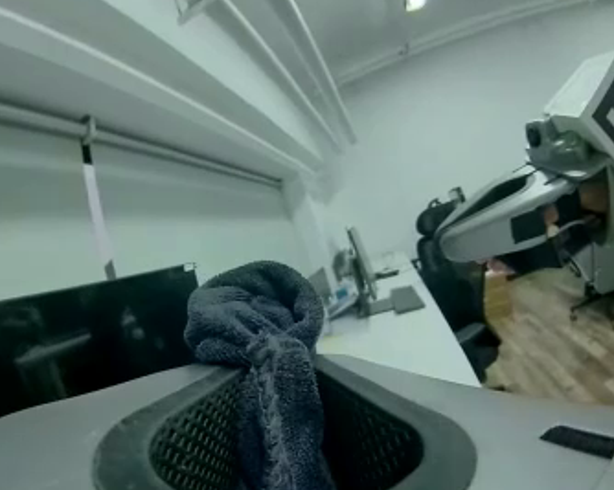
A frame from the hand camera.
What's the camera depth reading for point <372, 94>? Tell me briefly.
It's about 295.8 cm away.
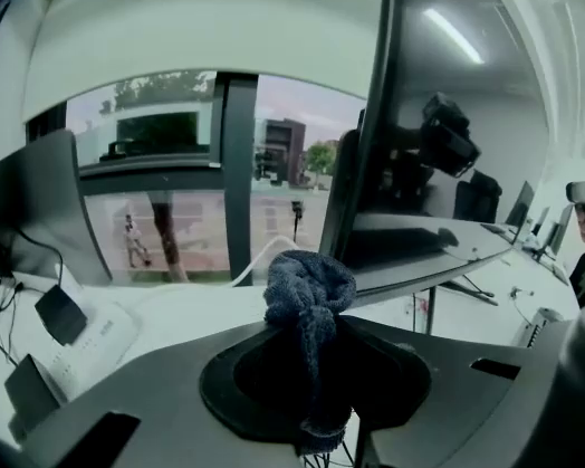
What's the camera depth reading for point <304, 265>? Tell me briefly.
It's about 11.0 cm away.
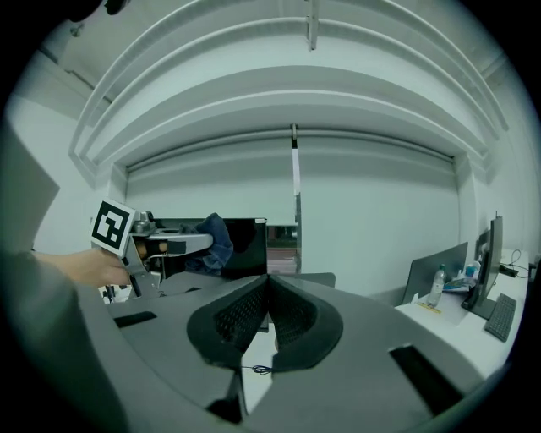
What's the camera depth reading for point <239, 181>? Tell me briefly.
It's about 77.5 cm away.
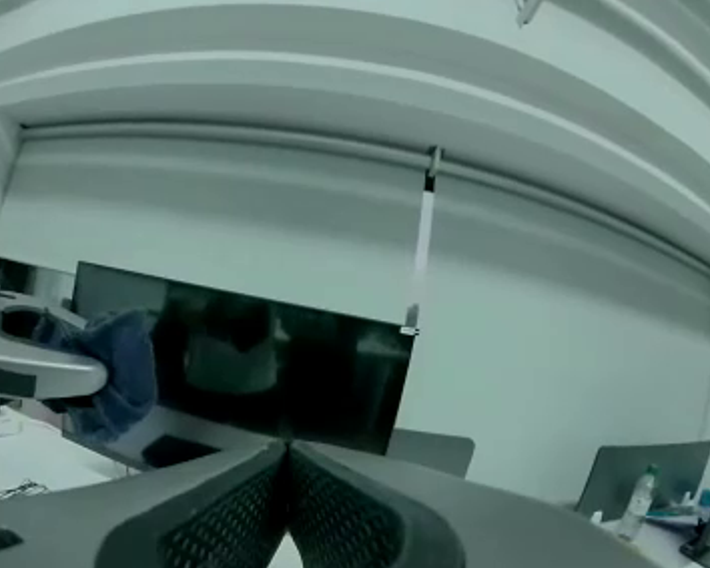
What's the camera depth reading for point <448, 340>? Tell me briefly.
It's about 93.0 cm away.
